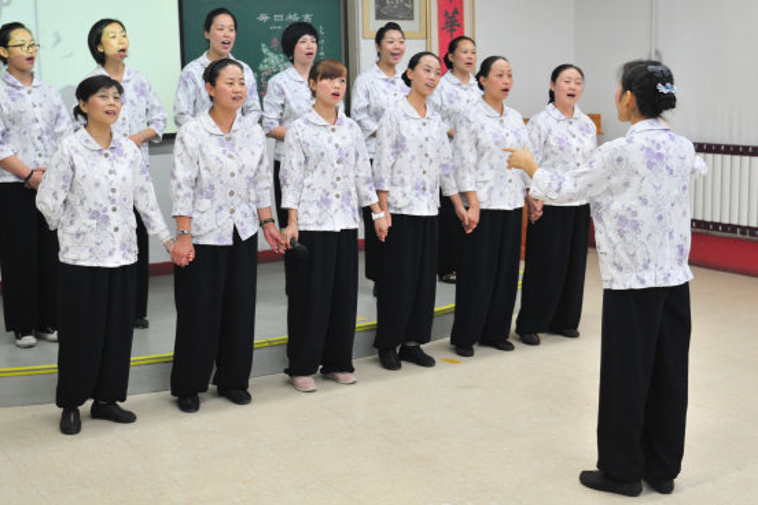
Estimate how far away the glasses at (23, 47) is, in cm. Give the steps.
Edges: (4, 47), (38, 48)
True size ~ 17.4 cm
Size in the image = sqrt((38 - 4)**2 + (48 - 47)**2) = 34 px
Focal length ~ 1050 px
Depth = focal length * true size / size in the image = 1050 * 17.4 / 34 = 537.4 cm
